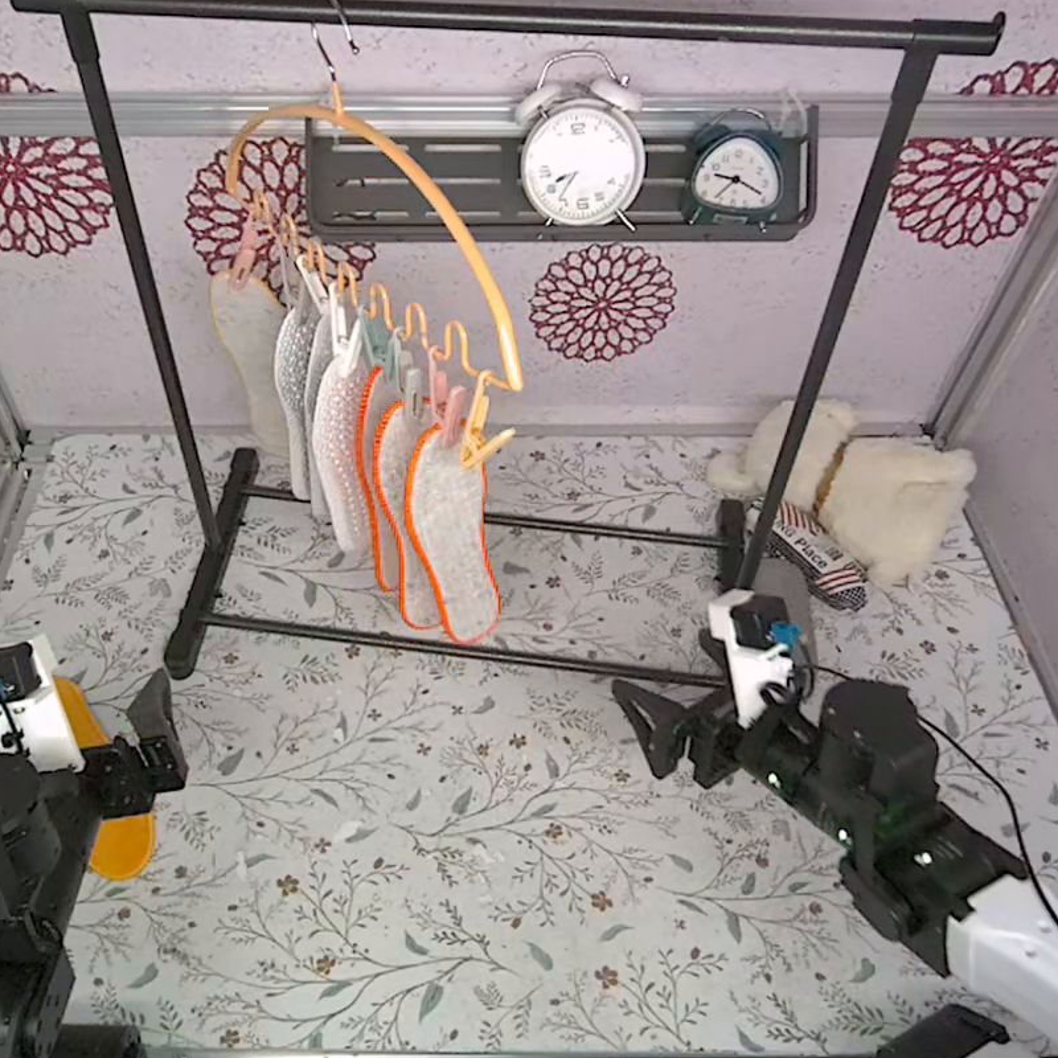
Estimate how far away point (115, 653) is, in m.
1.038
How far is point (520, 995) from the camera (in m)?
0.821
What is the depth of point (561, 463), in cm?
121.1
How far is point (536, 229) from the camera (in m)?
0.932
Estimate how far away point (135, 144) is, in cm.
98.4
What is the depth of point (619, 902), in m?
0.873
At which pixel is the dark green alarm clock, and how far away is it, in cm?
(737, 173), 91.7 cm
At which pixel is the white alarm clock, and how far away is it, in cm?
(579, 163), 88.7 cm
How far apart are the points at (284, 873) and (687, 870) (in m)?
0.363
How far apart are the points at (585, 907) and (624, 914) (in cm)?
3.5
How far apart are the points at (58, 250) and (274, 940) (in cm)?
74.9
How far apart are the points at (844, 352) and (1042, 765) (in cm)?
49.5
